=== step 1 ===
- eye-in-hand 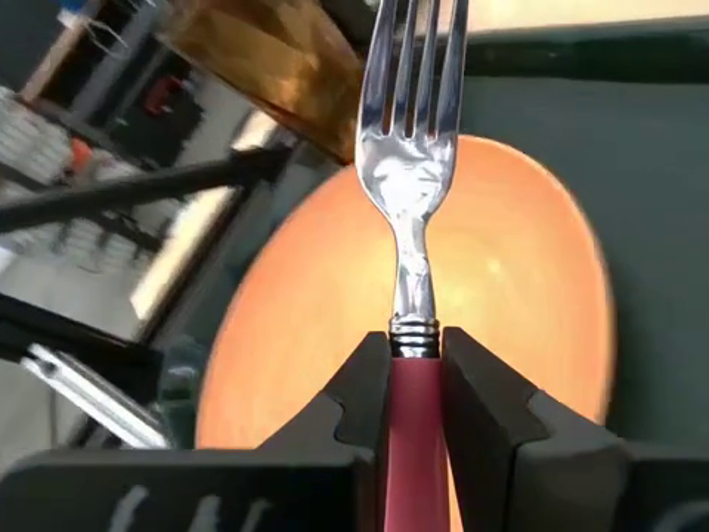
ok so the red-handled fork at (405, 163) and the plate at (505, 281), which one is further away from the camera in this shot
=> The plate
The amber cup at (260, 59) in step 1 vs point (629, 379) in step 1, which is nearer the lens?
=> Point (629, 379) in step 1
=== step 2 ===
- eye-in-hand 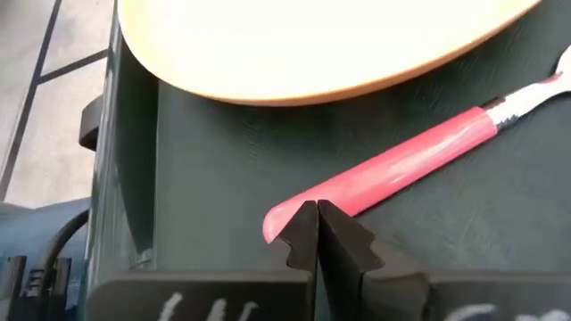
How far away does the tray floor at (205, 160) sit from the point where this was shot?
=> 15.1cm
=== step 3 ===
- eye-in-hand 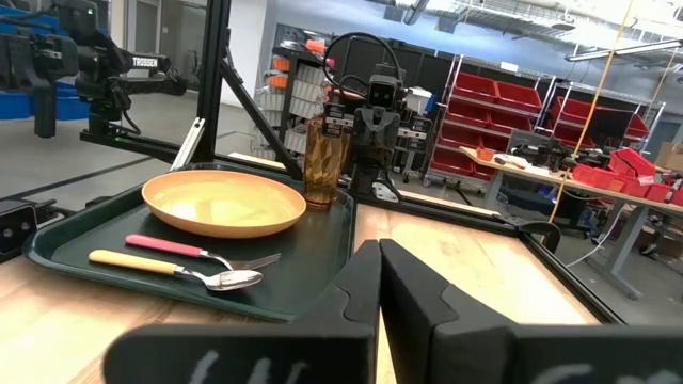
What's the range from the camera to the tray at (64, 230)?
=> 39.4cm
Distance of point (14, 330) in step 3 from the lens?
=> 27.6cm
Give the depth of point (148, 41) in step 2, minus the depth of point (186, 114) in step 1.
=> -316.9cm
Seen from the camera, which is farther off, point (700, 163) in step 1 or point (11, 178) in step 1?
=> Point (11, 178) in step 1
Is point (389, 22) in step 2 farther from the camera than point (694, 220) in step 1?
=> Nope
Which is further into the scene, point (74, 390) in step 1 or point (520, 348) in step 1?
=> Point (74, 390) in step 1
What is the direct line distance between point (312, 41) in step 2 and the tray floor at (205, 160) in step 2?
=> 8.6cm
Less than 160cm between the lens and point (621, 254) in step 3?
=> Nope
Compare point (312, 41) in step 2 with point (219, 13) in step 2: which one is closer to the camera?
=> Point (312, 41) in step 2
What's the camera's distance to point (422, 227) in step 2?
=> 10.8cm
